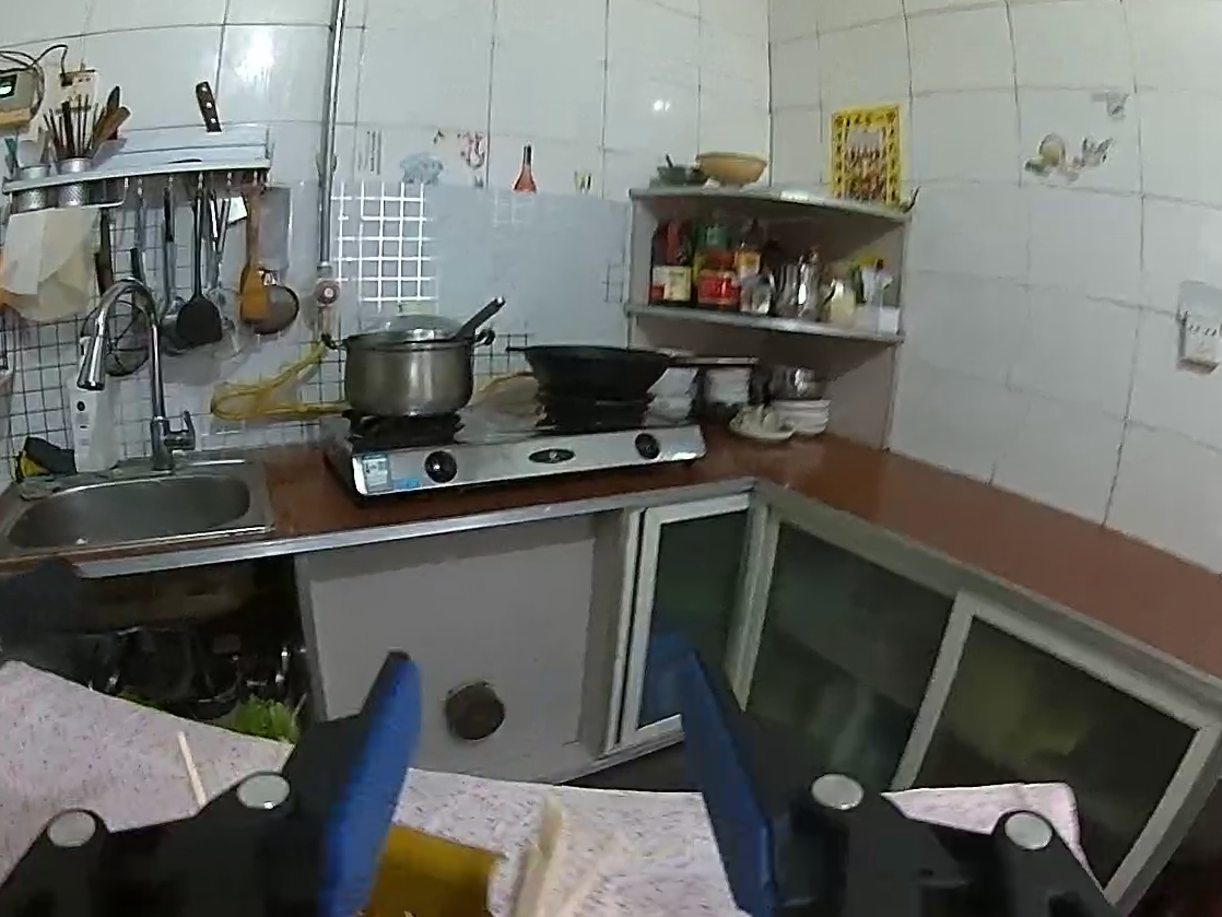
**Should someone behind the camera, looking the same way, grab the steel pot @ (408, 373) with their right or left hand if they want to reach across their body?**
Right

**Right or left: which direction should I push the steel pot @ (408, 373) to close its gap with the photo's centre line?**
Right

